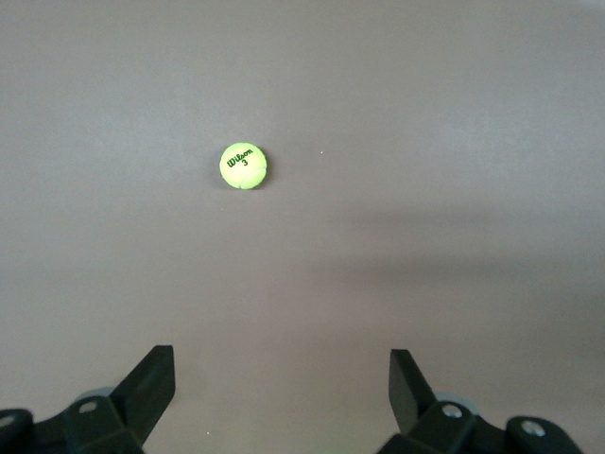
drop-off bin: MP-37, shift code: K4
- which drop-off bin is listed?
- the drop-off bin is MP-37.
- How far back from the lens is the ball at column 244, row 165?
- 524 mm
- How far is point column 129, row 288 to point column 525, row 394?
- 728 mm
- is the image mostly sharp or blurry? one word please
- sharp
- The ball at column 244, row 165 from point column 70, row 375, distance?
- 483 mm
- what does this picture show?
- a yellow-green wilson tennis ball sits on a plain greyish surface, with two black gripper fingers at the bottom of the view.
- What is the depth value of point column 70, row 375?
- 631 mm
